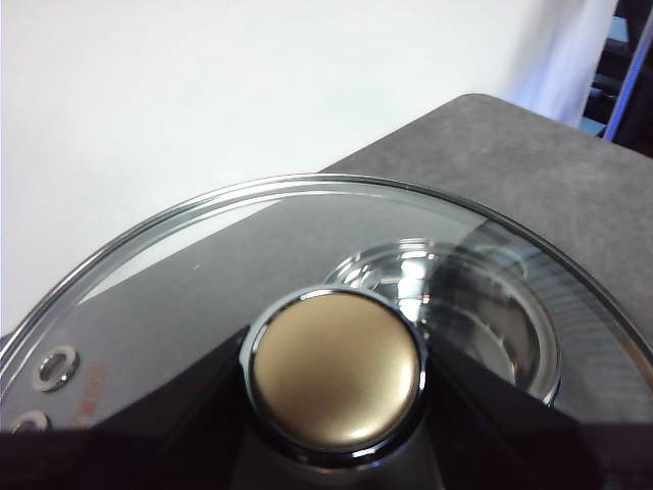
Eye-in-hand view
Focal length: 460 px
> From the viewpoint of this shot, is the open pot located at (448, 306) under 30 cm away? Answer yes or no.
Yes.
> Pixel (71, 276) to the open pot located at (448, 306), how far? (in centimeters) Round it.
I'd say 14 cm.
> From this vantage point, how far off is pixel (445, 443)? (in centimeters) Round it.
It's 10 cm away.
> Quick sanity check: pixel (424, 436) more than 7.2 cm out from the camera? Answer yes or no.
Yes.
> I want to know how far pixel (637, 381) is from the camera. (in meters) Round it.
It's about 0.15 m away.
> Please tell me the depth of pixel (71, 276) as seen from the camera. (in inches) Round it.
Depth: 7 in.
